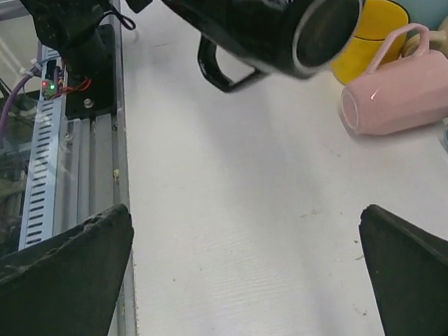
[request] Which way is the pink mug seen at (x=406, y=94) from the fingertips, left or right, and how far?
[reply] 17.0 cm right
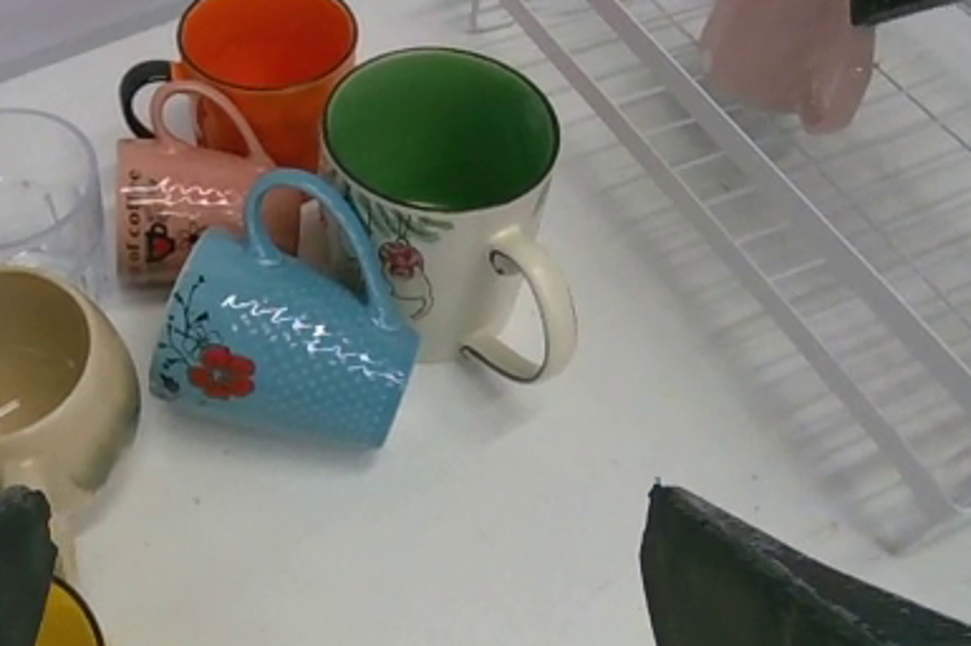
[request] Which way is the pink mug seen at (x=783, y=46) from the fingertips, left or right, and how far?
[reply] 21.3 cm right
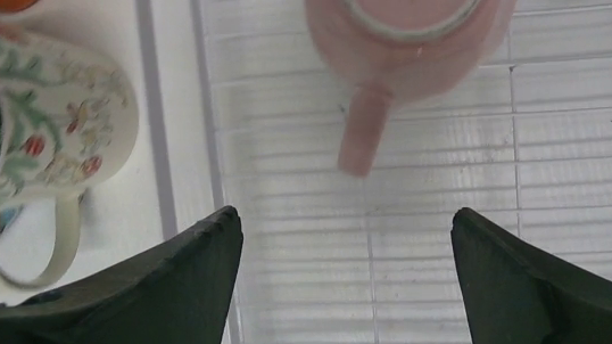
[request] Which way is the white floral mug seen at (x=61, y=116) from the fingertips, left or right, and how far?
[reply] 15.2 cm left
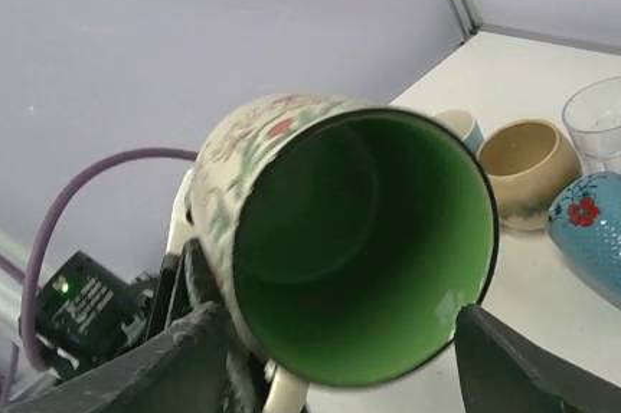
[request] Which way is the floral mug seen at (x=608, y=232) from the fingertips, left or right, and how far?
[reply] 21.1 cm right
